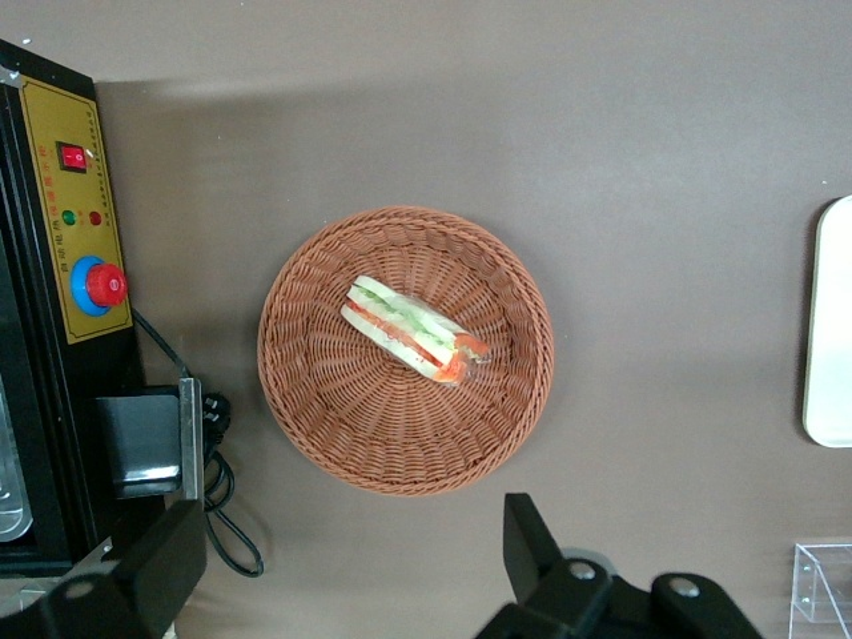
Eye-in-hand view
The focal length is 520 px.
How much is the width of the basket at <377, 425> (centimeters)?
28.9 centimeters
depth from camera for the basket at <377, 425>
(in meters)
0.568 meters
